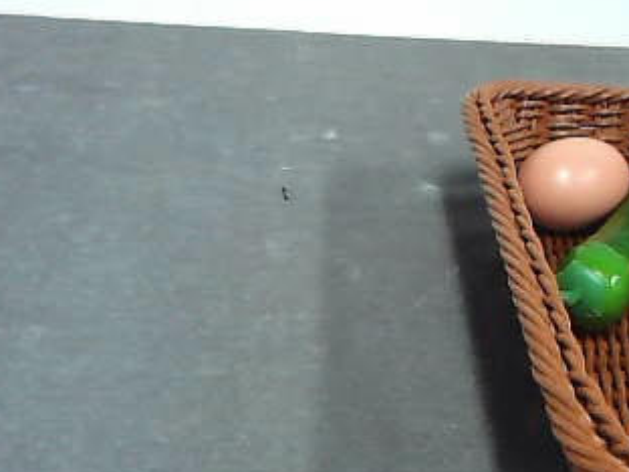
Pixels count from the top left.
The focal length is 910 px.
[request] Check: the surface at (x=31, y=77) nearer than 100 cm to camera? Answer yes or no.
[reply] yes
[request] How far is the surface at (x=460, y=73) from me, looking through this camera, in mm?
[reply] 670 mm
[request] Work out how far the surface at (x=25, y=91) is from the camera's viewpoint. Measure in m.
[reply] 0.589 m
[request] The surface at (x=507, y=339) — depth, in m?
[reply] 0.373 m
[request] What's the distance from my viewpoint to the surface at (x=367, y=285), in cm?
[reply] 40.7 cm
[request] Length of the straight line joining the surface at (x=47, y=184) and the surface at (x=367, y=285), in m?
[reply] 0.181 m
